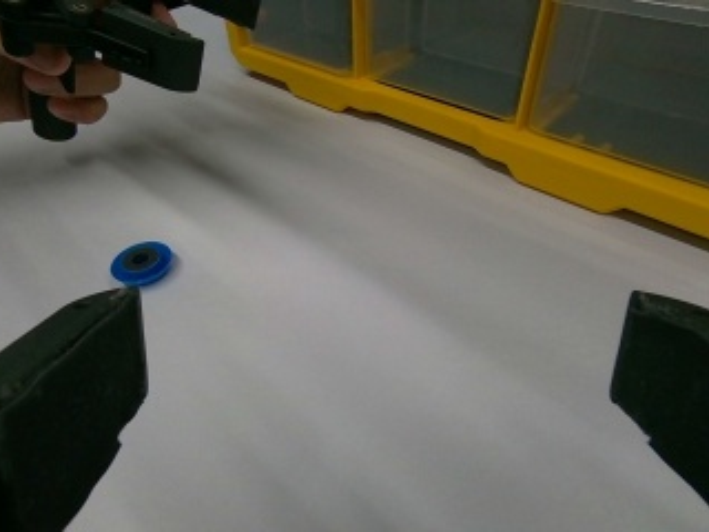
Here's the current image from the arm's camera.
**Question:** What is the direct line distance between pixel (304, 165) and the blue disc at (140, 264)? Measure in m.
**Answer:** 0.119

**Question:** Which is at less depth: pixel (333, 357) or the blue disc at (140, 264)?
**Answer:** pixel (333, 357)

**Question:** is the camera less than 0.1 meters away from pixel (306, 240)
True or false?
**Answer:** false

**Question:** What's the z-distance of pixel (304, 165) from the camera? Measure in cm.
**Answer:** 29.7

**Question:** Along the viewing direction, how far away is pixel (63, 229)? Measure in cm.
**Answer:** 25.7

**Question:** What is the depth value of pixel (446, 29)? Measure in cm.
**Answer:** 27.2

